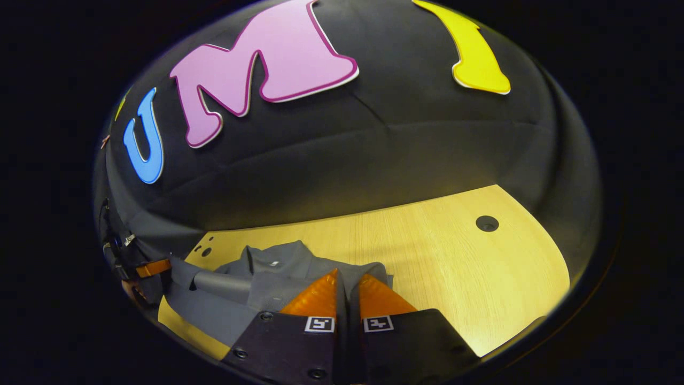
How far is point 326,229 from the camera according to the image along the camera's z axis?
1.279 feet

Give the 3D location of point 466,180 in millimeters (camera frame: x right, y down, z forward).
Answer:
(283, -43, 319)

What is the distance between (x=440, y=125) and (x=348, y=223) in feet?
0.985

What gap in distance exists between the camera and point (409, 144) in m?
0.263

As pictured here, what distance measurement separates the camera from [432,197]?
0.359 meters

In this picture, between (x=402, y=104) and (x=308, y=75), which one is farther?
(x=402, y=104)

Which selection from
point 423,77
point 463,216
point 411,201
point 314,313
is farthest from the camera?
point 411,201

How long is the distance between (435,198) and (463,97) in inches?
10.35

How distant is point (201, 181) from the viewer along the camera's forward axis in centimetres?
30.7

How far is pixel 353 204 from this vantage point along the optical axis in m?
0.376

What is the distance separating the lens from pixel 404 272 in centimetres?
23.7

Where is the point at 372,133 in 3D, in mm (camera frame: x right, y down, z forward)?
(47, -113, 252)

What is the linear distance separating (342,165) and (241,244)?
1.268 feet

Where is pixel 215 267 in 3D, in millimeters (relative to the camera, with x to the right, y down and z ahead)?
(-364, 228, 344)

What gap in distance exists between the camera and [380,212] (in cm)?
38.8

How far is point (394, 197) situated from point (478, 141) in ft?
0.767

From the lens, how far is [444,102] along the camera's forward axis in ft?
0.661

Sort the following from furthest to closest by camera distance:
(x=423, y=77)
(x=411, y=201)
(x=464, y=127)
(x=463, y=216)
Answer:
(x=411, y=201)
(x=463, y=216)
(x=464, y=127)
(x=423, y=77)

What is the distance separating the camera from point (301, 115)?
227 mm

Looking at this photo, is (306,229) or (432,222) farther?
(306,229)

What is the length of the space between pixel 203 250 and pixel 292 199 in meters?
0.447

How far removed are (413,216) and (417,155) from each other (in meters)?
0.149

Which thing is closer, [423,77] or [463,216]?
[423,77]
